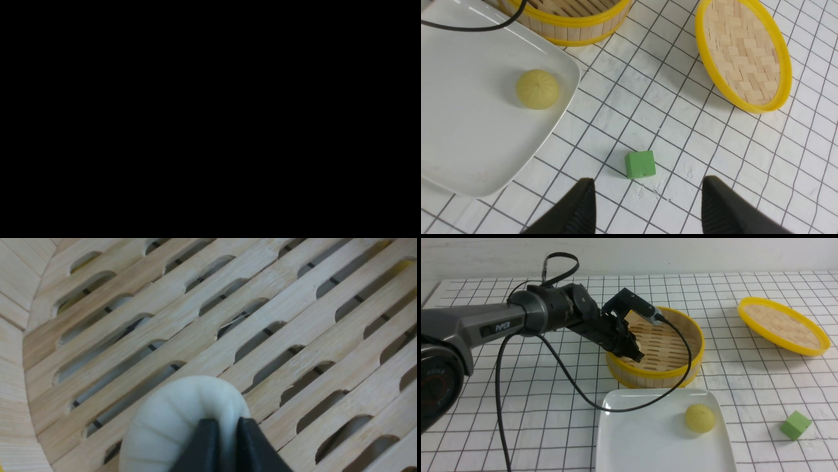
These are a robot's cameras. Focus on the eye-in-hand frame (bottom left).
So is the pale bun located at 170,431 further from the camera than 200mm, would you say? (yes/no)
No
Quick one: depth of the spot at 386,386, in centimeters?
15.5cm
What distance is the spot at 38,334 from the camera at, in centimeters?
18.5cm
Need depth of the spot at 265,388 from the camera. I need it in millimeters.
156mm
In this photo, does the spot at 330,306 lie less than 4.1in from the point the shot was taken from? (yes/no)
No
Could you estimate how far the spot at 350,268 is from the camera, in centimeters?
17.9cm
